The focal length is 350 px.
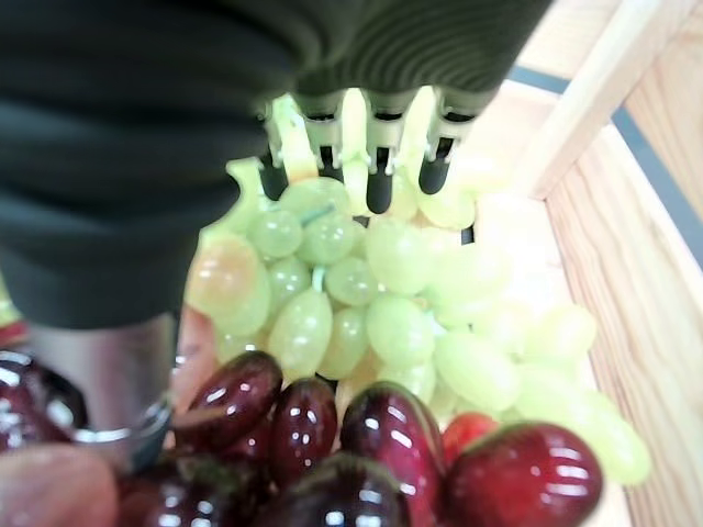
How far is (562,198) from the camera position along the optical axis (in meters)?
0.250

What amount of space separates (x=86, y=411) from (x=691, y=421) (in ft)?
0.685

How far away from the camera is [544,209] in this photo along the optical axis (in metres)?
0.264

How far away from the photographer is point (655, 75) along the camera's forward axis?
19.9 centimetres

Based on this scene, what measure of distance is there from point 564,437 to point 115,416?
3.98 inches

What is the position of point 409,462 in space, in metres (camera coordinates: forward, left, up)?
(0.092, -0.020, -0.048)

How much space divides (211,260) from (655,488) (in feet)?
0.674

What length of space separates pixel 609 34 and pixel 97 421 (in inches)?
11.89

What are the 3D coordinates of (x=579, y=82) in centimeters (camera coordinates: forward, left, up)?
(22.1, -15.6, 12.6)

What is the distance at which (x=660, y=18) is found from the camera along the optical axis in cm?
18.3

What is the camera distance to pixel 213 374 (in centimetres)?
11.0

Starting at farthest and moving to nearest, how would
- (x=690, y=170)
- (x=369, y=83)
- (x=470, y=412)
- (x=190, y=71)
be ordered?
(x=690, y=170)
(x=470, y=412)
(x=369, y=83)
(x=190, y=71)

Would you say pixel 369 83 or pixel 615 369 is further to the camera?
pixel 615 369

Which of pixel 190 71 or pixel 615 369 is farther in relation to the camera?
pixel 615 369

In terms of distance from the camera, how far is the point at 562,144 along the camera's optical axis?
0.238m

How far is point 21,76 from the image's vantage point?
0.037 m

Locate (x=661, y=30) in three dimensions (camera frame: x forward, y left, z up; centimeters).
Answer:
(18.7, -18.1, 13.9)

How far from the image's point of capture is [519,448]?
0.086m

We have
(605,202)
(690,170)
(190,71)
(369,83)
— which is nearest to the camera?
(190,71)

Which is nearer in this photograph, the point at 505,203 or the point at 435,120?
the point at 435,120

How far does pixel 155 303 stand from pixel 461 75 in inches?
3.35

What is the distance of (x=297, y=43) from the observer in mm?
51

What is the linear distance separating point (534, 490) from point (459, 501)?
0.062ft
